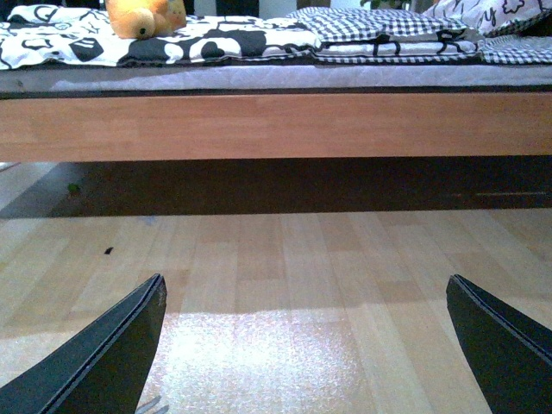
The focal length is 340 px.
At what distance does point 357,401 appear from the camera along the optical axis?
0.599 metres

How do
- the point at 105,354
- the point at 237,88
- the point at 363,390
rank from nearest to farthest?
the point at 105,354
the point at 363,390
the point at 237,88

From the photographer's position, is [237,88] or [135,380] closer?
[135,380]

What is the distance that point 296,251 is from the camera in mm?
975

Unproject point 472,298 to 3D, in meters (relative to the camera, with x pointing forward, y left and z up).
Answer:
(0.089, -0.051, -0.023)

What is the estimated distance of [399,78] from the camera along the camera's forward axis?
0.849 meters

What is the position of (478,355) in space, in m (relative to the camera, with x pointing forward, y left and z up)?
(0.087, -0.052, -0.037)

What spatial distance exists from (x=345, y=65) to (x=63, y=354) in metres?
0.896

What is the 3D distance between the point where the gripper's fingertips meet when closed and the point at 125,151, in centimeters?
84.8

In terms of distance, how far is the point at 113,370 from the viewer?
7.5cm

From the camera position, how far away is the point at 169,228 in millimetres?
1052

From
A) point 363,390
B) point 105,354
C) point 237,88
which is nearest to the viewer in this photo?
point 105,354

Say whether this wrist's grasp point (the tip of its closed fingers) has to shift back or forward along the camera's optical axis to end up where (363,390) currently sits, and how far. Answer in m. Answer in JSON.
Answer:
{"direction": "forward", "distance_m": 0.517}

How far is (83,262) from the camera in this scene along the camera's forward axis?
921 millimetres

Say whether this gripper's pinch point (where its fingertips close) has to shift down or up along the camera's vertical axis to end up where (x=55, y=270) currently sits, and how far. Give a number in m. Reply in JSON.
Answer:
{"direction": "down", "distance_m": 0.135}

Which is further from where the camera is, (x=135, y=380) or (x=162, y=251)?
(x=162, y=251)

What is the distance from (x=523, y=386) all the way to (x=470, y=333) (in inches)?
0.66

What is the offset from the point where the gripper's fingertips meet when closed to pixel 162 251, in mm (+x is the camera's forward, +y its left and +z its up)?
(862, 326, -92)

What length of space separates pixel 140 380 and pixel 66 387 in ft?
0.092

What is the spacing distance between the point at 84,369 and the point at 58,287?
3.071 feet

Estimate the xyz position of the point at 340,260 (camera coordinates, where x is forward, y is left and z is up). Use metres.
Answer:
(0.944, -0.177, -0.136)

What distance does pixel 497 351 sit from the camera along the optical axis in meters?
0.081

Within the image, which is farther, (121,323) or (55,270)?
(55,270)

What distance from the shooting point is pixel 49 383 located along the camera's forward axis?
0.205 ft

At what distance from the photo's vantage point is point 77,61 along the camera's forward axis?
82.1 centimetres

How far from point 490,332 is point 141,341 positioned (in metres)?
0.086
